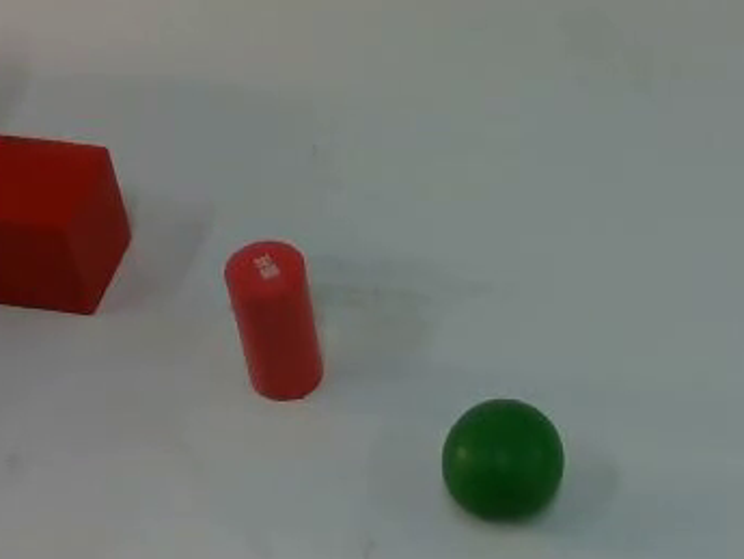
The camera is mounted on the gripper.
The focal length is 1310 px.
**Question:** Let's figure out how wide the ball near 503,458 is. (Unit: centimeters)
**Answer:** 4.2 centimeters

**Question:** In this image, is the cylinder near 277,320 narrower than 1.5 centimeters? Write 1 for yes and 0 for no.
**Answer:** 0

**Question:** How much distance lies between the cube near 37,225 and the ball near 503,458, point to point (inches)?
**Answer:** 8.1 inches

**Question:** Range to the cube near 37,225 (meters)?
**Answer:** 0.504 meters

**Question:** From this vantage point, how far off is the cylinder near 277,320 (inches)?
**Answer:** 18.8 inches

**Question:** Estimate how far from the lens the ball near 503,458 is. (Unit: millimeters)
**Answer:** 451 millimeters

